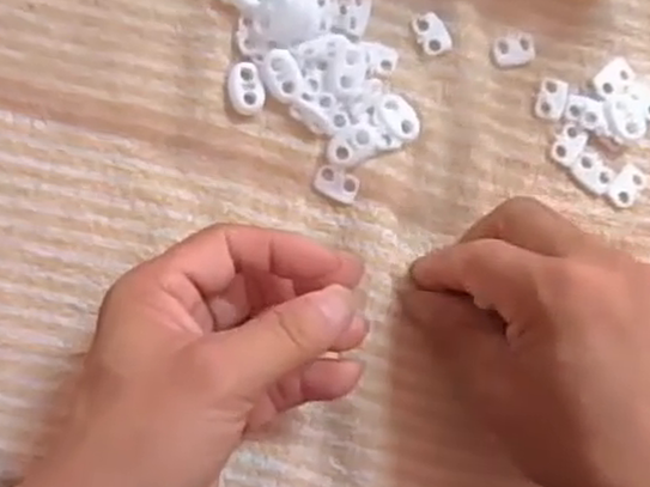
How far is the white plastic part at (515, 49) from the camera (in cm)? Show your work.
Opposite edges: (490, 52), (535, 52)
Actual size ≈ 1.9 cm
Size in pixels = 535 − 490 = 45 px
Focal length ≈ 860 px
Depth = focal length × actual size / size in pixels = 860 × 1.9 / 45 = 36.3 cm
